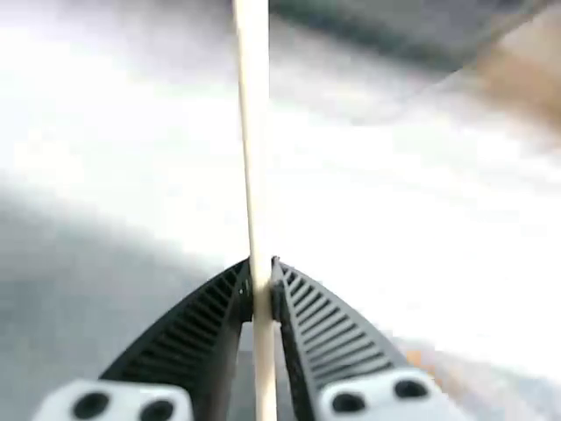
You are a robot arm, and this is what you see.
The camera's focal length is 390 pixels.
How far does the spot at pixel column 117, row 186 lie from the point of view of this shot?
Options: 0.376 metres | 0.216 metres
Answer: 0.376 metres
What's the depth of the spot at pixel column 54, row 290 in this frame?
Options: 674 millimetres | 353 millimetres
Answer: 353 millimetres
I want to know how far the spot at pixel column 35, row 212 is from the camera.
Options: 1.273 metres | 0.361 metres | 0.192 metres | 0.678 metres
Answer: 0.361 metres
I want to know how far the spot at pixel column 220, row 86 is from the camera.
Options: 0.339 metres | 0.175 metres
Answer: 0.339 metres
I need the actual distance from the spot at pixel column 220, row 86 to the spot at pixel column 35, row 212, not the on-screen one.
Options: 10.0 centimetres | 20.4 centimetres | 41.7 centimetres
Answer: 20.4 centimetres
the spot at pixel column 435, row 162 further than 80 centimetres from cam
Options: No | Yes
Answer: No
